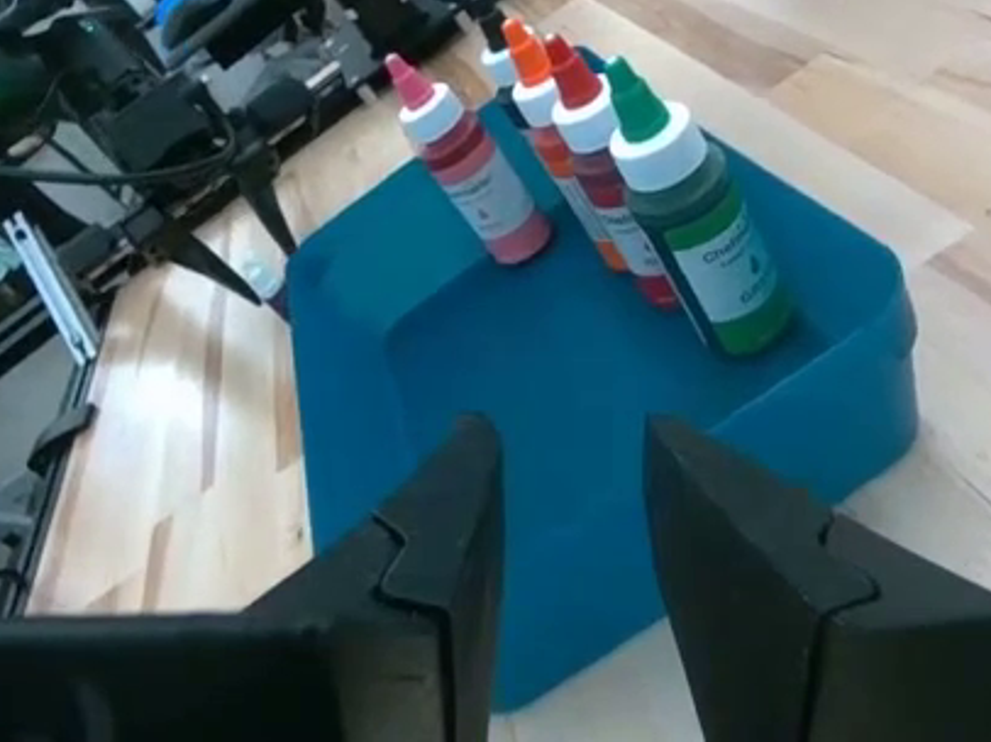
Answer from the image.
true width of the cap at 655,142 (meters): 0.02
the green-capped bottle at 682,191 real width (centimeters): 3
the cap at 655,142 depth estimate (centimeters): 24
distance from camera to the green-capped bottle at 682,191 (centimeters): 24
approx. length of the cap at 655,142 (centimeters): 4
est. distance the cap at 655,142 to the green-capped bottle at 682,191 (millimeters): 17
